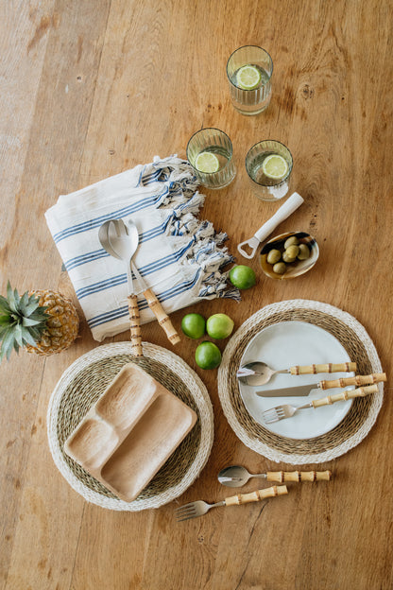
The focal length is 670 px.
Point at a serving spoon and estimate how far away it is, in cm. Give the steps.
Pixel: (124, 252)
Opposite edges: (113, 219), (142, 355)
Span in pixels = √((142 − 113)² + (355 − 219)²) = 139 px
Real span ≈ 27.2 cm
Depth = focal length × real span / span in pixels = 670 × 27.2 / 139 = 131.1 cm
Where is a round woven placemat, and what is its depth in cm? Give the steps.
Pixel: (87, 395)
Opposite edges: (62, 374), (200, 471)
Span in pixels = √((200 − 62)² + (471 − 374)²) = 169 px
Real span ≈ 32.7 cm
Depth = focal length × real span / span in pixels = 670 × 32.7 / 169 = 129.6 cm
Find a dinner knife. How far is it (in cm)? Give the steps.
Pixel: (322, 386)
Opposite edges: (257, 394), (385, 376)
Span in pixels = √((385 − 257)² + (394 − 376)²) = 129 px
Real span ≈ 24.4 cm
Depth = focal length × real span / span in pixels = 670 × 24.4 / 129 = 126.7 cm
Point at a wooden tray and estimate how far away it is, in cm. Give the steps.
Pixel: (129, 432)
Opposite edges: (95, 478), (163, 387)
Span in pixels = √((163 − 95)² + (478 − 387)²) = 114 px
Real span ≈ 21.3 cm
Depth = focal length × real span / span in pixels = 670 × 21.3 / 114 = 125.2 cm
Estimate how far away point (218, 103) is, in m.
1.367
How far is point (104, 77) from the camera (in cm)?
139.4
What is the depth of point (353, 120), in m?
1.337
